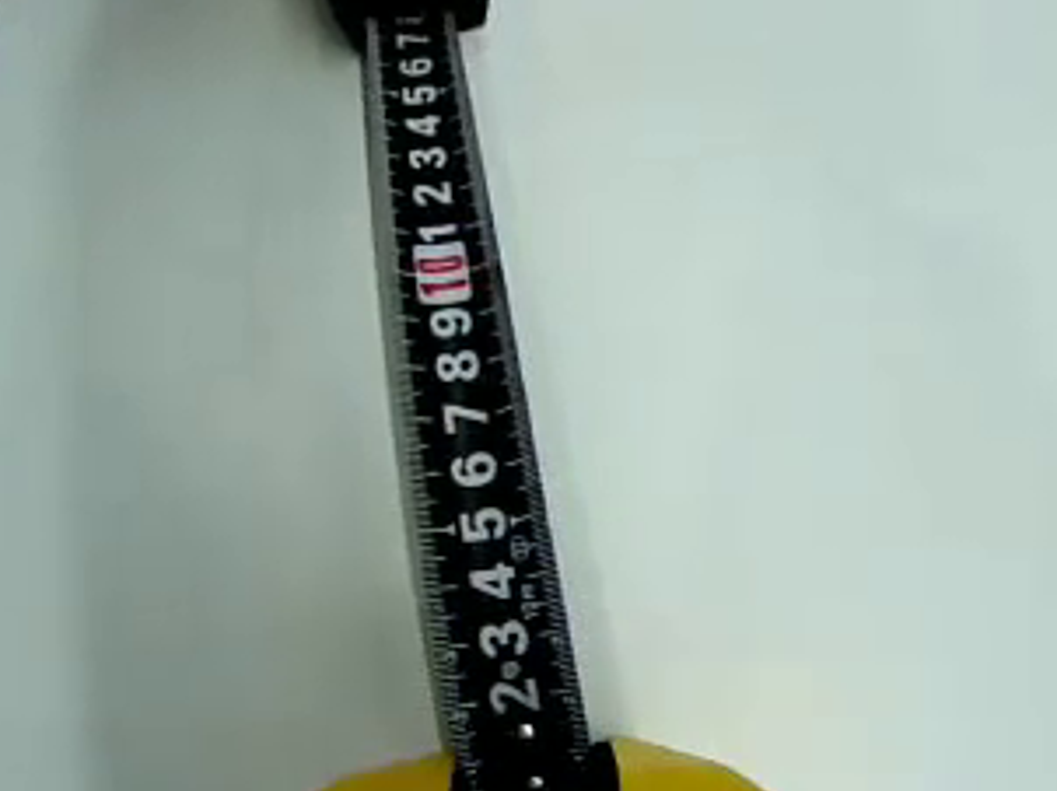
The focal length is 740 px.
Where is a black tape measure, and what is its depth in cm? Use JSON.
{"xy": [488, 589], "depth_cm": 12.4}
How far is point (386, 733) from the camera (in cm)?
12.9
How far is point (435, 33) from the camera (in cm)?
16.4
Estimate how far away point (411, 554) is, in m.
0.135
